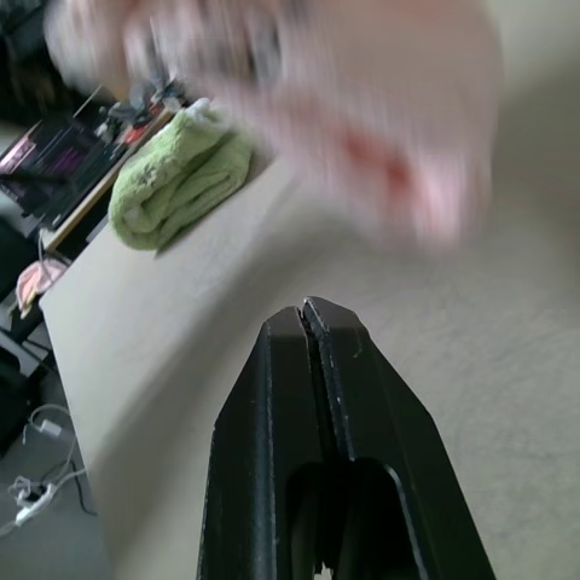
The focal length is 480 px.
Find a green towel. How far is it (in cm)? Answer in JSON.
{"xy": [191, 166], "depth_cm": 42.9}
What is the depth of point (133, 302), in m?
0.426
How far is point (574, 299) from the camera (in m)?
0.155
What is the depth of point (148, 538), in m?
0.227
